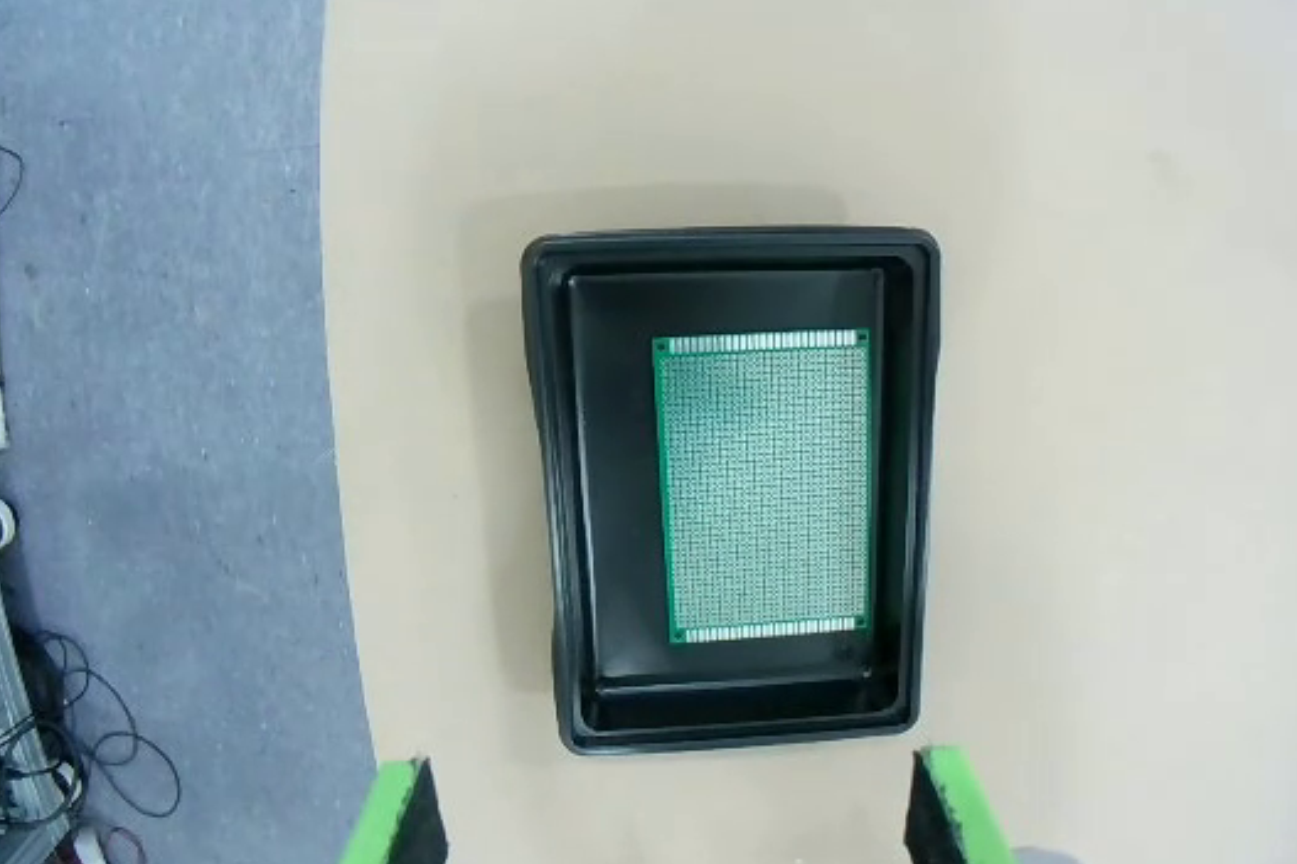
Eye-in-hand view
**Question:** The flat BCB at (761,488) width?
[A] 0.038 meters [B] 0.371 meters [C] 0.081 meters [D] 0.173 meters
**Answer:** C

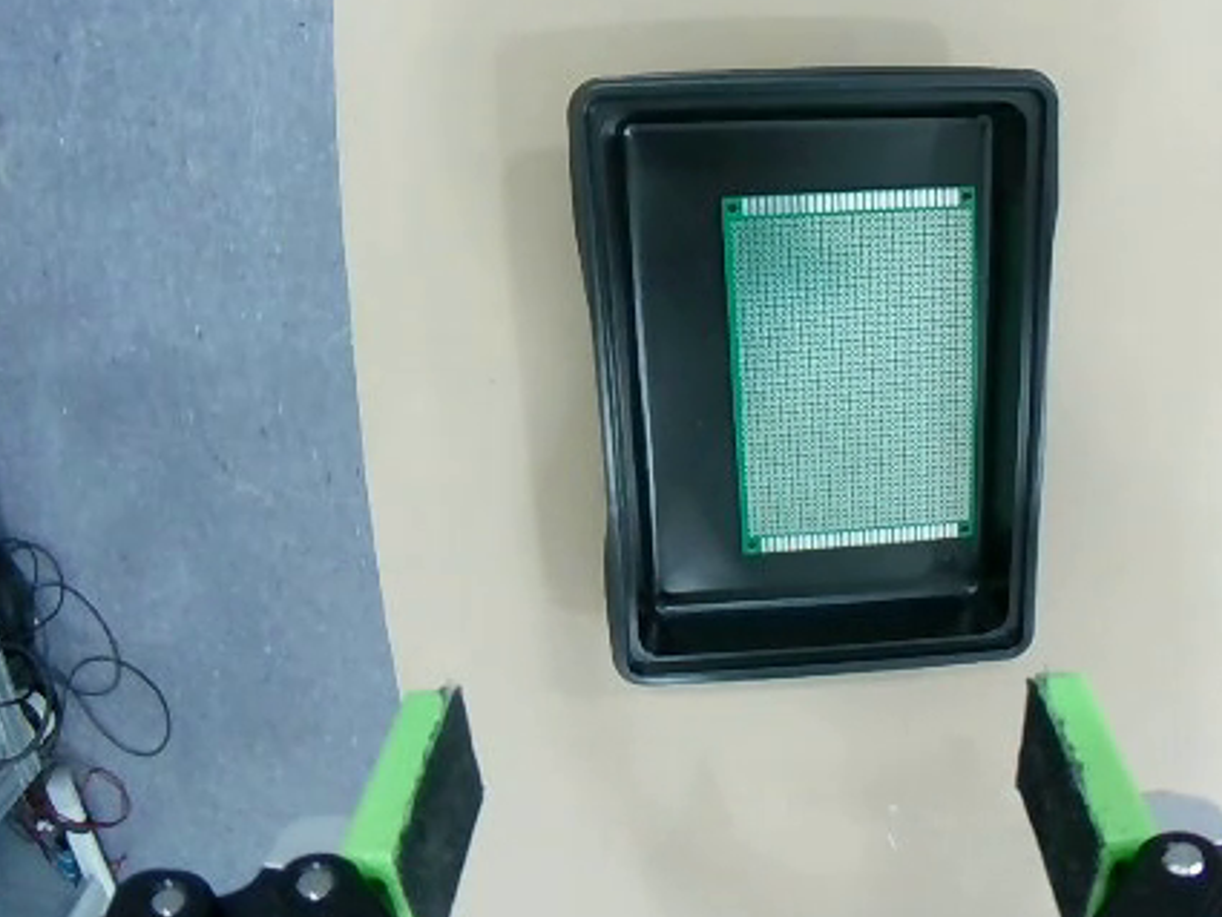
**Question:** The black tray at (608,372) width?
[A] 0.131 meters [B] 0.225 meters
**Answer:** A

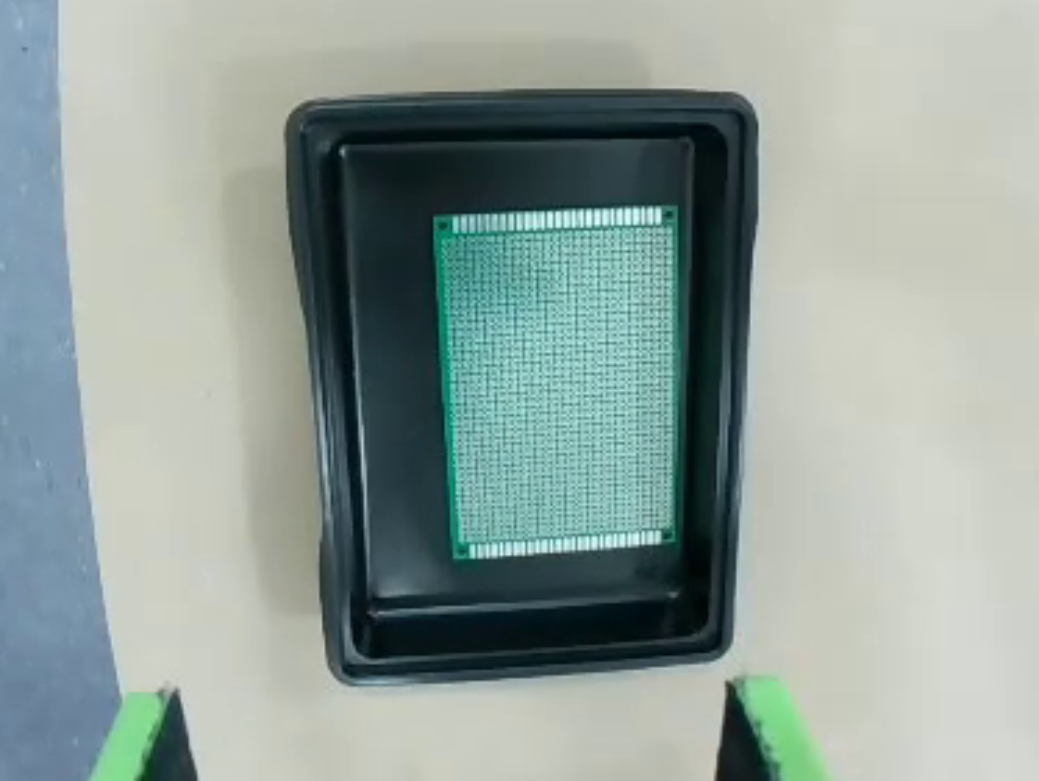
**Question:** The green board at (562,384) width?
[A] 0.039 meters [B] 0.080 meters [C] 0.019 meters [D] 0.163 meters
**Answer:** B

